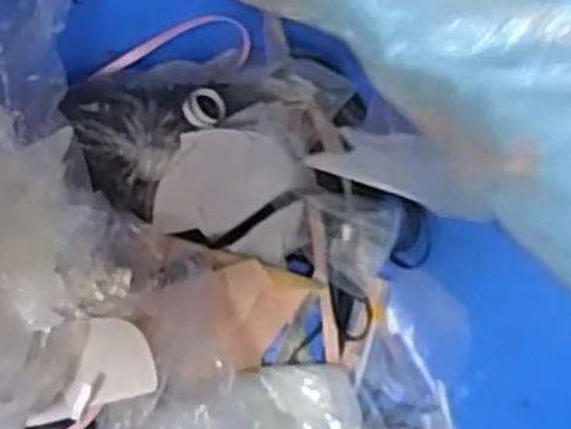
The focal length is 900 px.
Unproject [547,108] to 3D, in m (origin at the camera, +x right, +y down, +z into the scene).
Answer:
(0.118, -0.049, 0.455)

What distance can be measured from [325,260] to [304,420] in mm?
132

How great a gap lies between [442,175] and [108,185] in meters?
0.295

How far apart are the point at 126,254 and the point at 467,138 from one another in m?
0.297

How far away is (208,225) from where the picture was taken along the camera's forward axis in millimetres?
735

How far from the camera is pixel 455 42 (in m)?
0.454

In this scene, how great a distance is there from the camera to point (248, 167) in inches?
28.75

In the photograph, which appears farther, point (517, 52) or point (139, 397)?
point (139, 397)

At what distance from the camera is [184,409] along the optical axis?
642 mm

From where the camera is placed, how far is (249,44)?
2.509 feet

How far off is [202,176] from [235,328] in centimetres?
12.7

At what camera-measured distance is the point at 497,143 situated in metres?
0.468

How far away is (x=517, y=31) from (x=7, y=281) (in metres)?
0.366

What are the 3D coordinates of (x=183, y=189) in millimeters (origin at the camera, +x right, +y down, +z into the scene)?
(-83, -20, 727)

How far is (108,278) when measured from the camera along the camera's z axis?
0.663 meters

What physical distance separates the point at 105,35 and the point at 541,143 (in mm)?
377

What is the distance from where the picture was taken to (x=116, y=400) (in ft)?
2.064

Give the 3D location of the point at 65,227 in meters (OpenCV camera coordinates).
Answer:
(-0.158, 0.009, 0.629)

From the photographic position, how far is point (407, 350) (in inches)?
29.93
